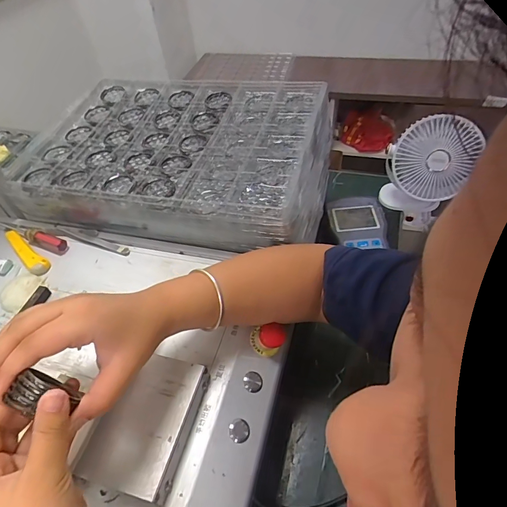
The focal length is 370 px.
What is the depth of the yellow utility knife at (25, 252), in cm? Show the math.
Opposite edges: (4, 232), (48, 271)
Physical size parallel to the image plane: about 8.4 cm
Size in the image = sqrt((48 - 4)^2 + (271 - 232)^2) = 59 px
Distance from the camera = focal length * physical size / size in the image = 370 * 8.4 / 59 = 52.7 cm
